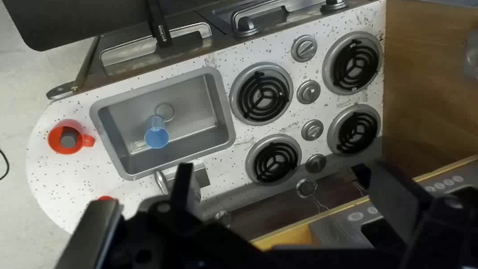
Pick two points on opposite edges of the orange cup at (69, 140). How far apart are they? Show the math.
Physical size ≈ 5.6 cm
Endpoints: (55, 126), (79, 150)
Apparent size = √((79 - 55)² + (150 - 126)²) = 34 px
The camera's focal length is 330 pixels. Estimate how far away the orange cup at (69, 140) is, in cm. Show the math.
Distance from the camera = focal length × physical size / apparent size = 330 × 5.6 / 34 = 54.4 cm
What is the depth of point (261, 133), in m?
0.696
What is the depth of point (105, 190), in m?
0.666
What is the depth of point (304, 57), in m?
0.648
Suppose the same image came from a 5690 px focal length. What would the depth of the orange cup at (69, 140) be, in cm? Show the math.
Distance from the camera = focal length × physical size / apparent size = 5690 × 5.6 / 34 = 937.2 cm
